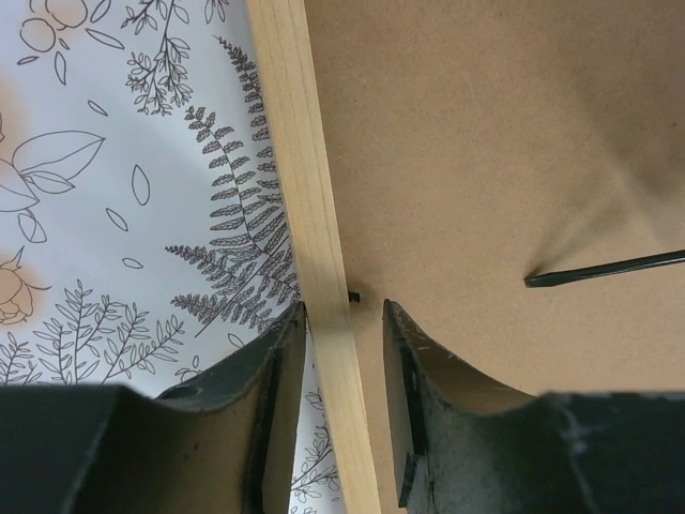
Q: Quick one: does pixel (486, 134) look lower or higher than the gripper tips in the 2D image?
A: Higher.
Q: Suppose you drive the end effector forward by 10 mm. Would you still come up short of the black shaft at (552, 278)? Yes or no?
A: Yes.
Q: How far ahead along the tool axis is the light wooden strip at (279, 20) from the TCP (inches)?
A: 1.7 in.
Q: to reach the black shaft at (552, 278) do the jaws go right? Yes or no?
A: Yes.
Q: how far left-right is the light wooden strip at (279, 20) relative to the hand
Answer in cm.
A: Left 1.7 cm.
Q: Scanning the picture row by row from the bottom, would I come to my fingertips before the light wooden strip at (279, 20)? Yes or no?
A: Yes.
